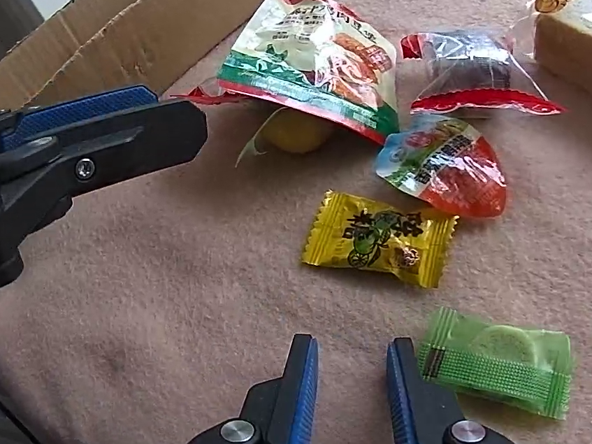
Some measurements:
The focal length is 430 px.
Operator: Which word wrongly describes where the green wrapped candy near [494, 368] is relative to the yellow candy packet near [379, 239], left or right?
Robot: left
Operator: Going by the picture, should the red-and-blue jelly cup be shifted left or right to make it more off-centre?
Robot: right
Operator: Would it be correct to say the glossy printed pouch sits farther from the lens than the green wrapped candy near [494, 368]?
Robot: yes
Operator: To reach the glossy printed pouch starting at the green wrapped candy near [494, 368], which would be the wrong way to move in the image, right or left?
Robot: right
Operator: Along the camera's left-right direction, which way would the red-and-blue jelly cup have to move to get closer to the glossy printed pouch: left or right?
Robot: left
